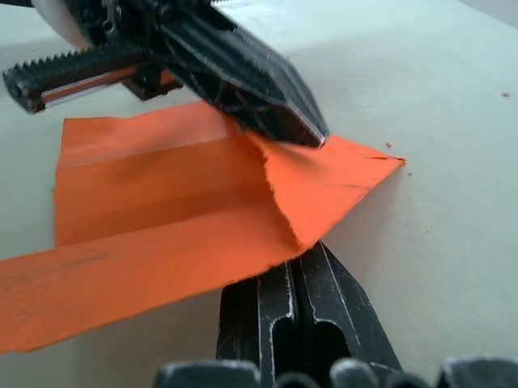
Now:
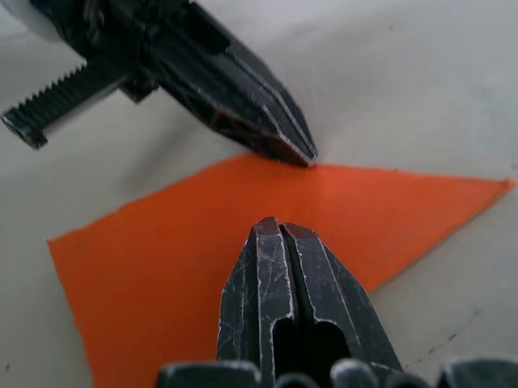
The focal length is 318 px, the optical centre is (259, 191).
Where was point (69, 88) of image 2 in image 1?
moved
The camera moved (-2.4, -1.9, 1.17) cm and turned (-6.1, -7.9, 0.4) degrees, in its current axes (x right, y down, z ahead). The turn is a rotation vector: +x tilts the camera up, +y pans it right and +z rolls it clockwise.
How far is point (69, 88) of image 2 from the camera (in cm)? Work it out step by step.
In image 1: it moved, so can't triangulate
Depth ≈ 11.2 cm
